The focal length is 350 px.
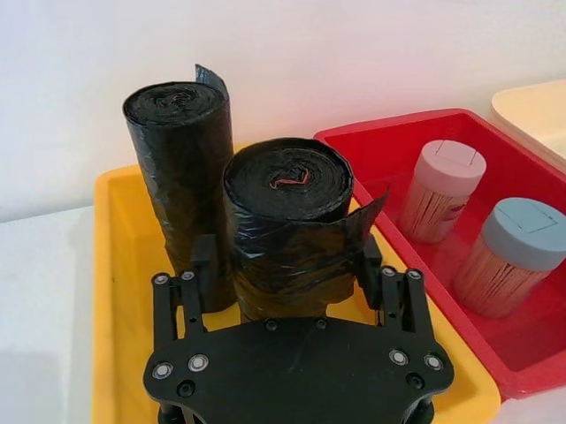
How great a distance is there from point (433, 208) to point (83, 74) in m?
0.318

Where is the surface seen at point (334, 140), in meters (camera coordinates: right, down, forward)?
(0.054, -0.076, 0.359)

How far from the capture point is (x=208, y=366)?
0.107 metres

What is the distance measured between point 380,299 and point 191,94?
0.134 m

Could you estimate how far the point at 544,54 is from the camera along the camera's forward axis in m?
0.493

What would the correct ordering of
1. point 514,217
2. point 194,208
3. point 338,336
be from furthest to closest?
point 514,217 → point 194,208 → point 338,336

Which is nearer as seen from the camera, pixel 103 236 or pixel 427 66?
pixel 103 236

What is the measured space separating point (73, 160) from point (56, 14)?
0.417 ft

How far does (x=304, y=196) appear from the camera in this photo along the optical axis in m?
0.140

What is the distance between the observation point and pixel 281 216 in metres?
0.133

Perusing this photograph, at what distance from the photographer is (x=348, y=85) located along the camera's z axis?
387 millimetres

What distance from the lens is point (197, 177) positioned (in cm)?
18.1

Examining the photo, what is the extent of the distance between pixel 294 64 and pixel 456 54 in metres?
0.226

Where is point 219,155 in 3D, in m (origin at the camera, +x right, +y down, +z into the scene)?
(-0.033, -0.030, 0.183)

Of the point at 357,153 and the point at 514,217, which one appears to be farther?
the point at 357,153

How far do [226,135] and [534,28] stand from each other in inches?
19.70

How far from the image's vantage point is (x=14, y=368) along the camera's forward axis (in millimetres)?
247

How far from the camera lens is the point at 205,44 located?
0.977 feet

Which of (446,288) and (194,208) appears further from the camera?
(446,288)

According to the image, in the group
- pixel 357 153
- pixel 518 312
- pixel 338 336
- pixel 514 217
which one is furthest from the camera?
pixel 357 153

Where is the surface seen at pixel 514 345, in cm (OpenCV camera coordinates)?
(19.0, 10.8, 28.2)

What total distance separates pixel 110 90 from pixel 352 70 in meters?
0.243

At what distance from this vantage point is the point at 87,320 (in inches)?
10.86
